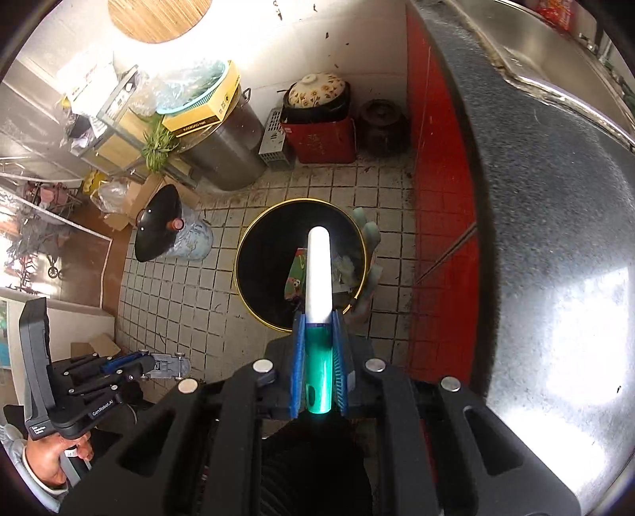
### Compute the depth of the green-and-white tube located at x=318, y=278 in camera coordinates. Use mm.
134 mm.

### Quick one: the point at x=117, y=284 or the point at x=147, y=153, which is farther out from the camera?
The point at x=117, y=284.

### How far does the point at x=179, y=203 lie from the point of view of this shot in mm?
831 mm.

